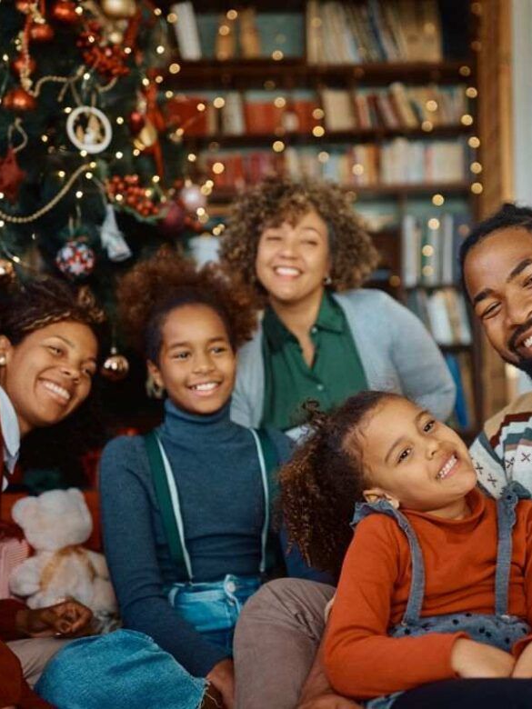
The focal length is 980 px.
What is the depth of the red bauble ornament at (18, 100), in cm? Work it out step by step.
Opposite edges: (2, 99), (35, 99)
Physical span ≈ 9.2 cm
Span in pixels = 35 − 2 = 33 px
Depth = focal length × physical span ÷ span in pixels = 980 × 9.2 ÷ 33 = 273.2 cm
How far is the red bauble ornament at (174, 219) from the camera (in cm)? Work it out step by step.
Opposite edges: (173, 200), (173, 234)
Physical span ≈ 10.4 cm
Span in pixels = 234 − 200 = 34 px
Depth = focal length × physical span ÷ span in pixels = 980 × 10.4 ÷ 34 = 299.8 cm
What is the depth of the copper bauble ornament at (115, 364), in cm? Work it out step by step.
Opposite edges: (123, 354), (107, 379)
Physical span ≈ 8.0 cm
Span in pixels = √((123 − 107)² + (379 − 354)²) = 30 px
Depth = focal length × physical span ÷ span in pixels = 980 × 8.0 ÷ 30 = 261.3 cm
